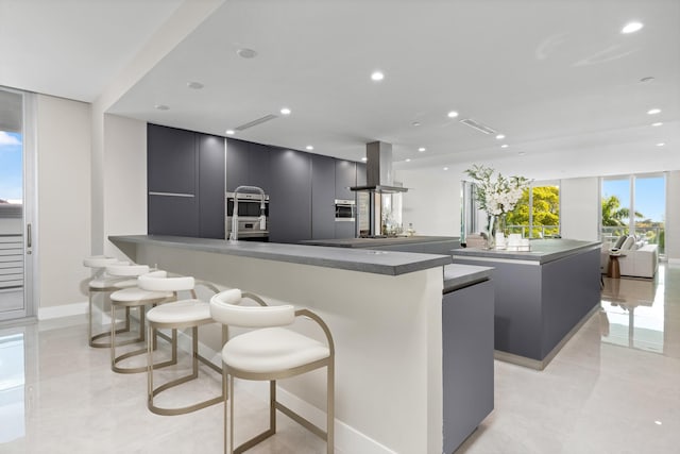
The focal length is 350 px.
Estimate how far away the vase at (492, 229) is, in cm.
334.2
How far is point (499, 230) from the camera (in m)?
3.326
